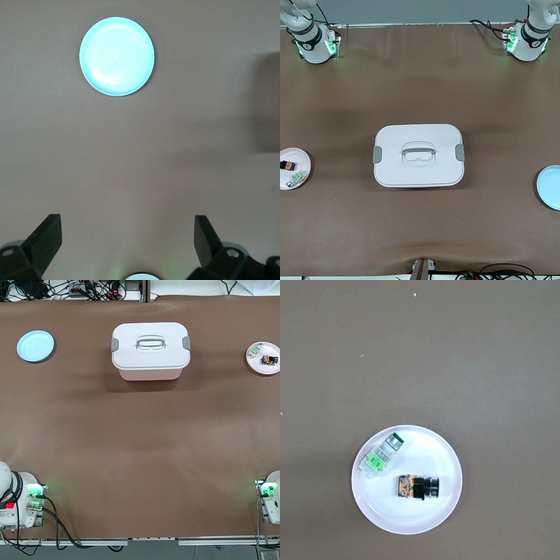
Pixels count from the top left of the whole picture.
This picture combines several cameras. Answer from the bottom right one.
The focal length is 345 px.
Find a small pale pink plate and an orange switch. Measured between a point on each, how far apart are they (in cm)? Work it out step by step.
Small pale pink plate: at (407, 516), depth ≈ 59.7 cm
Orange switch: at (420, 486), depth ≈ 56.8 cm
Offset across the image ≈ 5.6 cm
Depth offset = 59.7 - 56.8 = 2.9 cm
Distance = √(offset across the image² + depth offset²) = √(5.6² + 2.9²) = 6.3 cm
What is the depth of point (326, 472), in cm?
59.7
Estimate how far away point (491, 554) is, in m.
0.60
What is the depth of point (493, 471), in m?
0.59
